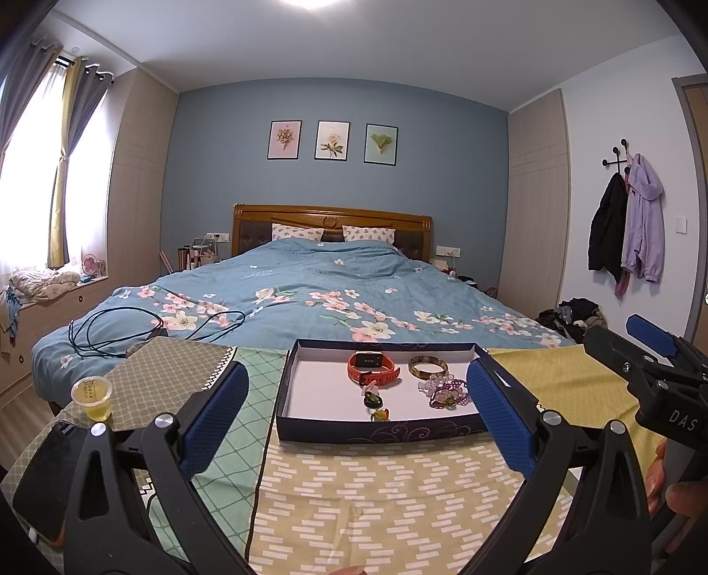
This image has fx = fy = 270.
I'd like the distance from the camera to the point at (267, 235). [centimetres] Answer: 227.1 centimetres
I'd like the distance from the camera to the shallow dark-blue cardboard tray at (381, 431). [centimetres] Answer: 23.3 centimetres
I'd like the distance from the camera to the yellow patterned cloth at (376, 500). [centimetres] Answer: 16.7 centimetres
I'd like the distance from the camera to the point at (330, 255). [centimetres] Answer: 196.8 centimetres
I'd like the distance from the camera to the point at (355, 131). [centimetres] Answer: 224.6 centimetres
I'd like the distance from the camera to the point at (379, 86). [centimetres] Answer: 215.7 centimetres
